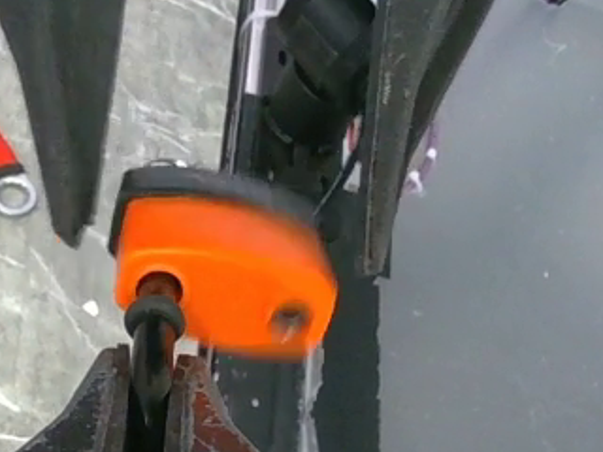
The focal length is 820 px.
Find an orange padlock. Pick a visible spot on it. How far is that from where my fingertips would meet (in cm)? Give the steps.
Where the fingertips would meet: pixel (160, 373), depth ≈ 14.9 cm
Orange padlock: pixel (215, 230), depth ≈ 15.4 cm
Forward = object depth - fingertip depth = 15.4 - 14.9 = 0.5 cm
Right of the fingertips ≈ 1.0 cm
Down from the fingertips ≈ -2.6 cm
Total distance = sqrt(forward^2 + right^2 + down^2) = sqrt(0.5^2 + 1.0^2 + (-2.6)^2) = 2.8 cm
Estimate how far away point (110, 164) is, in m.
0.571
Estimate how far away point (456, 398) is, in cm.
56.4
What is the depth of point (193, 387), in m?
0.121
